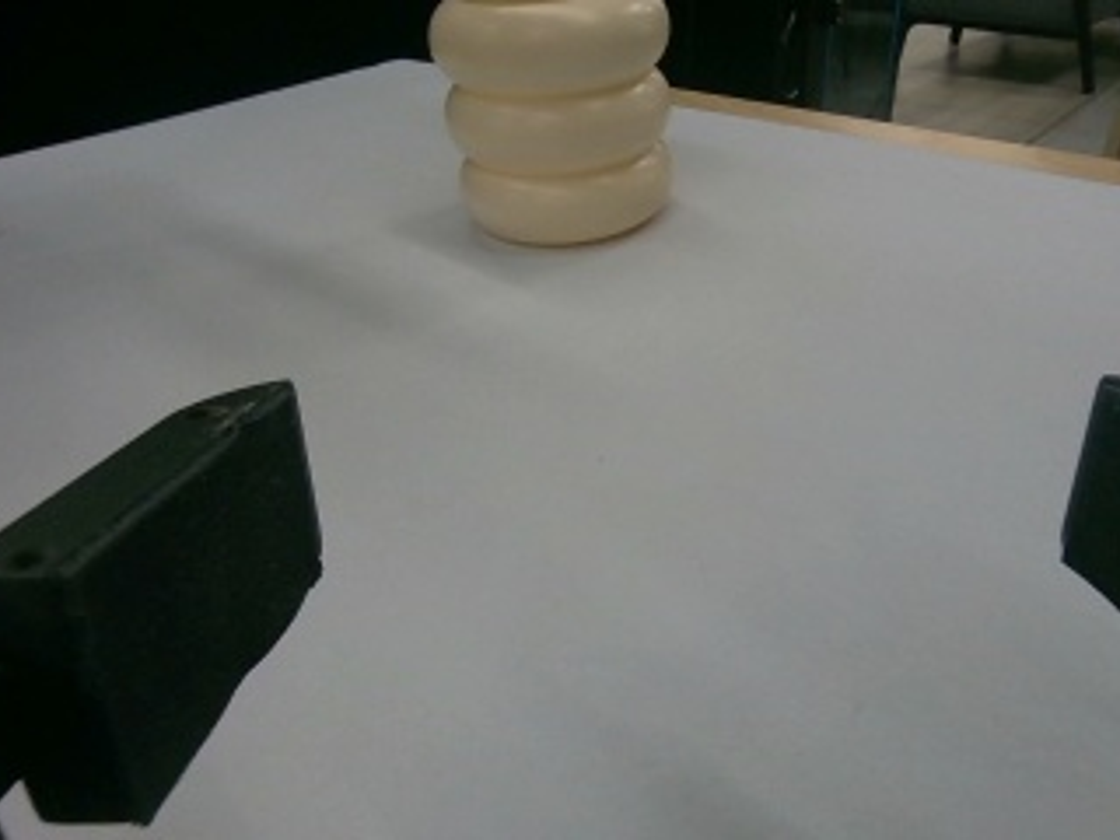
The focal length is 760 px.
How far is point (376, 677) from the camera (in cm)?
17.0
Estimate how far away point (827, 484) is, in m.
0.211
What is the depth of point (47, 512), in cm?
6.3
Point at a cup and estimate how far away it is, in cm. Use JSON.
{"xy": [554, 120], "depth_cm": 31.1}
